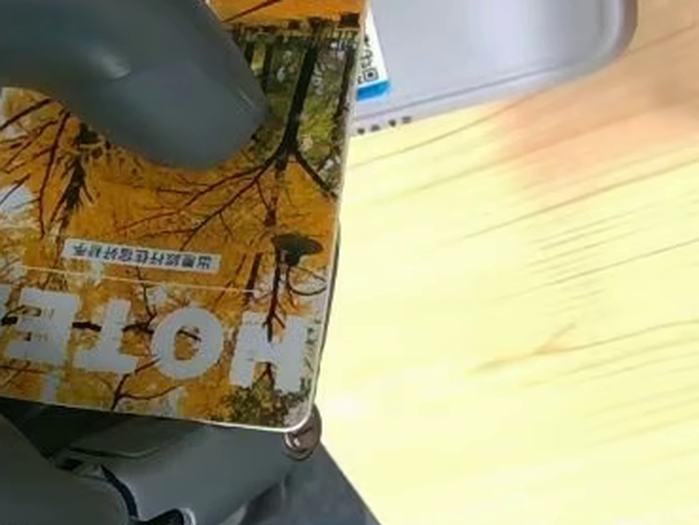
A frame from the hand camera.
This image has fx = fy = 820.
point (387, 61) observed depth = 198 mm.
viewer distance to point (673, 340) = 285 mm.
depth order point (648, 270) vs point (675, 8) - farther = Point (648, 270).
point (368, 209) depth from viewpoint = 237 mm.
point (396, 179) camera depth = 229 mm.
